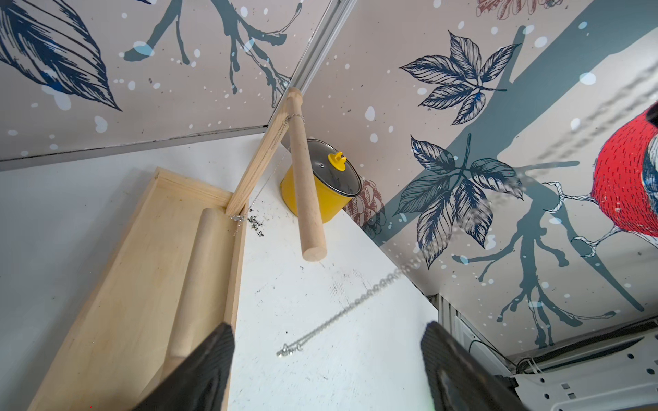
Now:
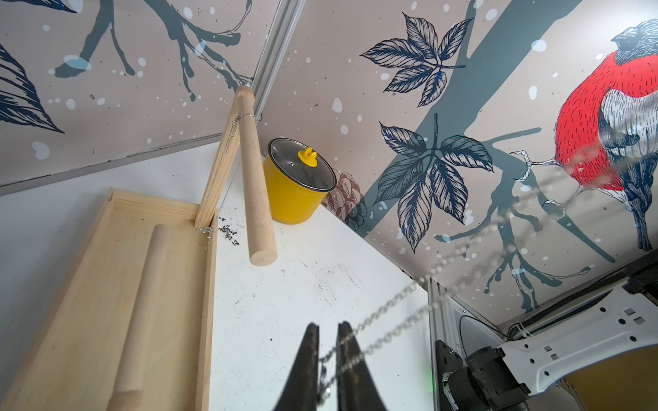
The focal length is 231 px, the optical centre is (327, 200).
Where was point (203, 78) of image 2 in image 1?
[247, 73]
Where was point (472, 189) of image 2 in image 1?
[498, 214]
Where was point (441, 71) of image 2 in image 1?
[481, 92]
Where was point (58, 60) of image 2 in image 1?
[128, 45]
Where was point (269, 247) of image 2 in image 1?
[321, 245]
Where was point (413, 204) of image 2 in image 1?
[434, 221]
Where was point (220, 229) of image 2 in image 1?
[248, 219]
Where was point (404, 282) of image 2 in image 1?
[416, 297]
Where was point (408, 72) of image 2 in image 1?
[446, 89]
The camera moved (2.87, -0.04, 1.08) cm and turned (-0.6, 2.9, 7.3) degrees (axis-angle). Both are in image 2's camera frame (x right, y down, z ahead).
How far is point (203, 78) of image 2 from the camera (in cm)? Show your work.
Match in image 1: (247, 73)
Lens distortion: small, but non-square pixels can throw off triangulation
Depth by eye ≈ 51.9 cm
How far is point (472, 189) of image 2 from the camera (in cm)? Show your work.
Match in image 1: (498, 214)
Lens distortion: small
Without the rotation = (498, 214) rotated by (0.6, -2.9, -7.3) degrees = (481, 191)
Disparity in x = 481 - 472 = 9 px, too small to triangulate
Depth by eye ≈ 57.7 cm
